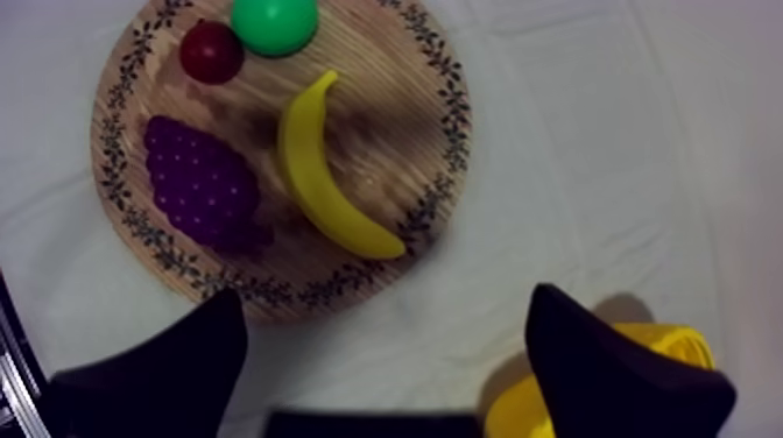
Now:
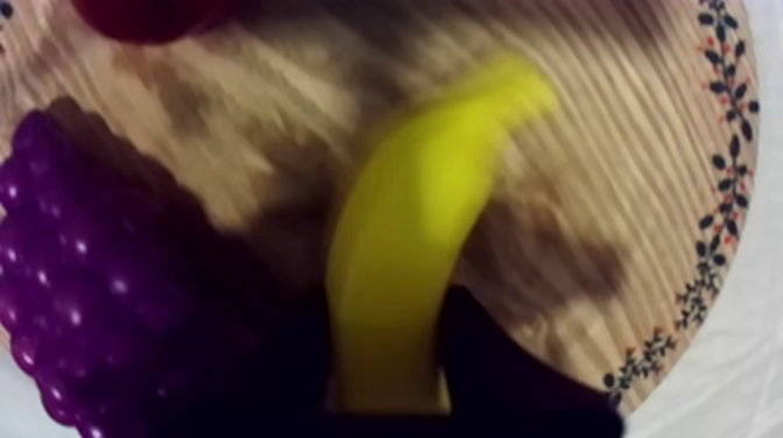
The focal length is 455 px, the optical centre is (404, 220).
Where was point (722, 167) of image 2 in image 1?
[446, 95]
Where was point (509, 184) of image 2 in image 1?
[344, 120]
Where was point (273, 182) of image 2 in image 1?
[254, 132]
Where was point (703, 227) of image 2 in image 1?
[444, 122]
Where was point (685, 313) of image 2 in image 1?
[452, 164]
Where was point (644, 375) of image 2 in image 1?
[442, 200]
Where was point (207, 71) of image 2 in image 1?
[227, 96]
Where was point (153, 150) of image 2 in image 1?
[206, 128]
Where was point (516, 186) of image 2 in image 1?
[348, 121]
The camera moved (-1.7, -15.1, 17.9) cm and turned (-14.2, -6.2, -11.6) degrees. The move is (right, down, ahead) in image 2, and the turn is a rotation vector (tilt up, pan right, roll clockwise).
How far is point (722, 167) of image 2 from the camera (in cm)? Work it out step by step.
Same point in image 1: (446, 95)
Lens distortion: too large to triangulate
Depth by eye ≈ 13.2 cm
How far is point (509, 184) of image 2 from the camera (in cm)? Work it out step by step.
Same point in image 1: (344, 120)
Lens distortion: small
Corrected for the turn = (344, 120) rotated by (14.2, 6.2, 11.6) degrees = (425, -12)
Parallax in y = -12 - 184 = -196 px
Pixels from centre = -12 - 220 = -232 px
Depth = (focal length * move down - pixels from centre * move ahead) / parallax = (455 * (-15.1) - (-232) * 17.9) / (-196) = (-6870.5 - (-4152.8)) / (-196) = -2717.7 / (-196) = 13.9 cm
